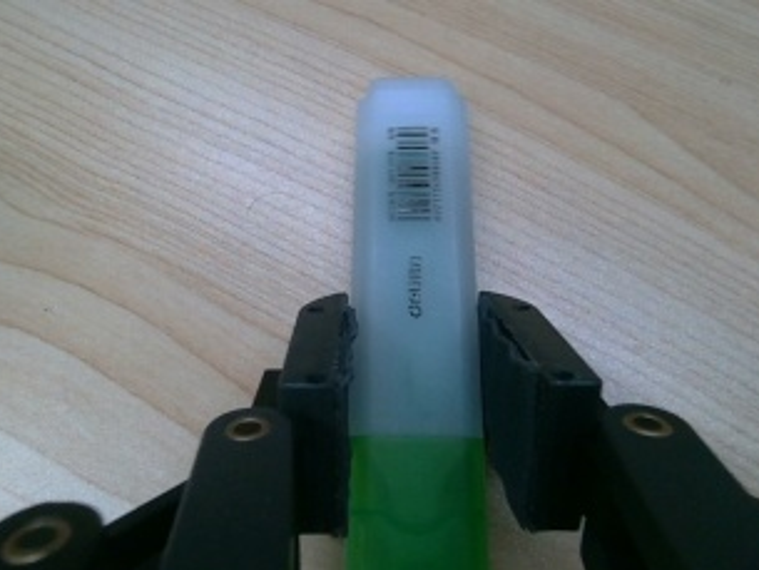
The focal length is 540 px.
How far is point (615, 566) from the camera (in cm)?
6.3
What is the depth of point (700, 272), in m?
0.12
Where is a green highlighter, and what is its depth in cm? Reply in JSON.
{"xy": [416, 553], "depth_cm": 7.2}
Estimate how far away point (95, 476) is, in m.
0.11
